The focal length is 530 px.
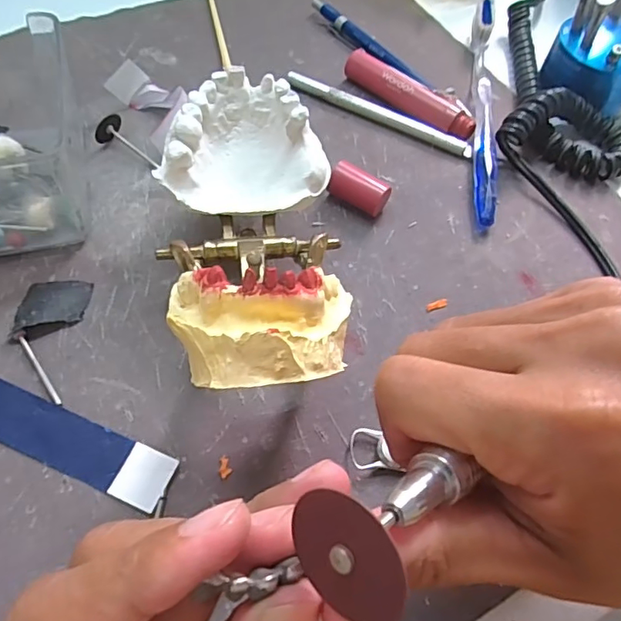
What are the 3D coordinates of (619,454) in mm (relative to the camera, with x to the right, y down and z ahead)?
(61, 29, 106)

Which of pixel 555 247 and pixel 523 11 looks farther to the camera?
pixel 523 11

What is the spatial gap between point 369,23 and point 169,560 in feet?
1.22

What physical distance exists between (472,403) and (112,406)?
0.15 meters

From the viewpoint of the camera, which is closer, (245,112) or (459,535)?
(459,535)

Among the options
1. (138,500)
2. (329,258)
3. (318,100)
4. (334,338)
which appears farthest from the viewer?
(318,100)

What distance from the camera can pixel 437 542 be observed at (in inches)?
4.63

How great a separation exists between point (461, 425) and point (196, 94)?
17.6 centimetres

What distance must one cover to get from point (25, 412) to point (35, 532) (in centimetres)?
4.6

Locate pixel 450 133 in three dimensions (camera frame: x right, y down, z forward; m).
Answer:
(0.080, -0.101, 0.300)

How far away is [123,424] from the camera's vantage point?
20.8 cm

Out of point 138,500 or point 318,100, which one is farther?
point 318,100

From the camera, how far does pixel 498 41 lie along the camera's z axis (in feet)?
1.21

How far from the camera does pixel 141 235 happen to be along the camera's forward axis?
0.26m

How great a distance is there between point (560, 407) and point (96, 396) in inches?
6.82

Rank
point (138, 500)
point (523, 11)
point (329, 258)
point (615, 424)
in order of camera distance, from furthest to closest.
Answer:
point (523, 11) > point (329, 258) > point (138, 500) > point (615, 424)

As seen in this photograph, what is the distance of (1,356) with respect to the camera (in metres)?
0.22

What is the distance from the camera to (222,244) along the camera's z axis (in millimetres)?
221

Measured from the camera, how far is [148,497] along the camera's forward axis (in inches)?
7.64

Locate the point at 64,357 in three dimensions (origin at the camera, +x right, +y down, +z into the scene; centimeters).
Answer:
(-10.4, 2.0, 22.1)

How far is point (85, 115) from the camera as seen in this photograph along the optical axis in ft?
0.95

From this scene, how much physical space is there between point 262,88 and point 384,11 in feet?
0.64

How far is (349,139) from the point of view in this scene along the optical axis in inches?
11.94
